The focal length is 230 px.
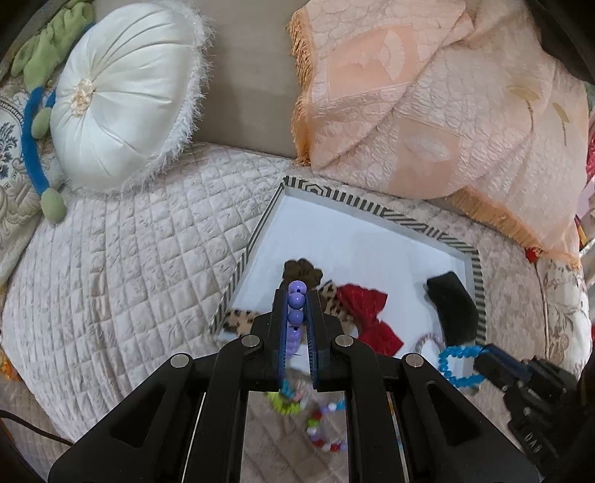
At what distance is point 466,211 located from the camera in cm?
34.0

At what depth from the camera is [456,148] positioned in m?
0.265

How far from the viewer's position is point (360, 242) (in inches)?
11.96

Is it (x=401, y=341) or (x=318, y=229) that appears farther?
(x=318, y=229)

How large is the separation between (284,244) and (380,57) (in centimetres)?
28.9

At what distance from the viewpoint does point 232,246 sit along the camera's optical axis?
286 millimetres

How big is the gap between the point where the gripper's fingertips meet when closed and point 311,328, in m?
0.041

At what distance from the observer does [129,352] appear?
0.194 metres

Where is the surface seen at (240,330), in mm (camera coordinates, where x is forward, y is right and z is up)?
(200, -50, -81)

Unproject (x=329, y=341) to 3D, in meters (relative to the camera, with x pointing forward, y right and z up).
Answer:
(0.079, 0.013, -0.036)

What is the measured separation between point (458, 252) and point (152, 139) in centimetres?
49.9

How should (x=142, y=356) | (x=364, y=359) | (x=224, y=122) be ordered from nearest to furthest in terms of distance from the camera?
(x=364, y=359) < (x=142, y=356) < (x=224, y=122)

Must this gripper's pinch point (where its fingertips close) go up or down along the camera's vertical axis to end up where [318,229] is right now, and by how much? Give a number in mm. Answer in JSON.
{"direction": "up", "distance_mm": 54}

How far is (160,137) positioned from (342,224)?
0.294 meters

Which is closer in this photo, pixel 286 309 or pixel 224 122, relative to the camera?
pixel 286 309

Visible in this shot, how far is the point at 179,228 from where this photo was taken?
29.2 cm

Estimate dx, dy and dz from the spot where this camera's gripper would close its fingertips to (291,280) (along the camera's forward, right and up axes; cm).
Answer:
(11.4, -0.3, -0.5)

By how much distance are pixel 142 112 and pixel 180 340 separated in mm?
301

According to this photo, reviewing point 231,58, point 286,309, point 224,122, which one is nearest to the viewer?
point 286,309

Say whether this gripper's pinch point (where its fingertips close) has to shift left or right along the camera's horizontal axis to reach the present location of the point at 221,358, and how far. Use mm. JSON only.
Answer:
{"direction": "left", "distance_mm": 24}

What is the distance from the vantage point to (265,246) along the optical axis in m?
0.286

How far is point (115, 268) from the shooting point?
9.61 inches

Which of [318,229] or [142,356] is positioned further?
[318,229]

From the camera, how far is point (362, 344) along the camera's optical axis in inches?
2.89

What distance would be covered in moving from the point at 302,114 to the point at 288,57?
0.382 feet

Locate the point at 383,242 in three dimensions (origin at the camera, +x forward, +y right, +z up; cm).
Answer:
(30.9, 12.5, 0.3)

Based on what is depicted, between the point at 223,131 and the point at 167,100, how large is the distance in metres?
0.172
